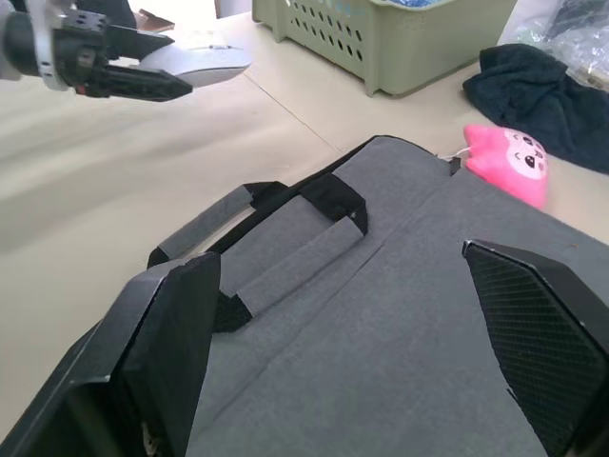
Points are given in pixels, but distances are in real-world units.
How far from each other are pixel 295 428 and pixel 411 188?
210 millimetres

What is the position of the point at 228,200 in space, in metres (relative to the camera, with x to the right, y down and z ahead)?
(-0.071, -0.026, 0.362)

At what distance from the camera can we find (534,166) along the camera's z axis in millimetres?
349

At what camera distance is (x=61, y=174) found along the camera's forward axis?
0.389 metres

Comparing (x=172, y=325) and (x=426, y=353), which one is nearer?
(x=172, y=325)

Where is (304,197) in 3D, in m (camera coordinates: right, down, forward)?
(0.001, -0.025, 0.310)

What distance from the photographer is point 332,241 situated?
277mm

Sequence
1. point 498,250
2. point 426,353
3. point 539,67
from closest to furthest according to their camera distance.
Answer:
point 498,250
point 426,353
point 539,67

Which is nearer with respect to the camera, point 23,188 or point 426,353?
point 426,353

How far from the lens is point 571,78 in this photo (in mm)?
442

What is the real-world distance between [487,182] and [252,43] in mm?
432

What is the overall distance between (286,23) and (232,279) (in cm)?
48.7

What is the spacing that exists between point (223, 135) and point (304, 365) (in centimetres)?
29.9

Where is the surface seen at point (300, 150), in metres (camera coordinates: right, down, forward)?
(-0.003, -0.087, 0.426)

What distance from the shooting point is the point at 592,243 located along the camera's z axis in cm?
30.1

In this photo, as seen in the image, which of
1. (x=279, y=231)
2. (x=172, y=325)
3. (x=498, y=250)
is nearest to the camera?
(x=172, y=325)

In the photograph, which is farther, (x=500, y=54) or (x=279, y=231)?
(x=500, y=54)

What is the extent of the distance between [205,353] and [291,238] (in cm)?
19.7

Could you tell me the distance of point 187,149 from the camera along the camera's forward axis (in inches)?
16.45

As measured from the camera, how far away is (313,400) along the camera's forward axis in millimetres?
214

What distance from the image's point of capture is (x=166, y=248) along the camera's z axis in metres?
0.320

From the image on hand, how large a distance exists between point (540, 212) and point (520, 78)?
0.240 m

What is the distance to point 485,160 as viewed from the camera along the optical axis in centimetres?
35.4
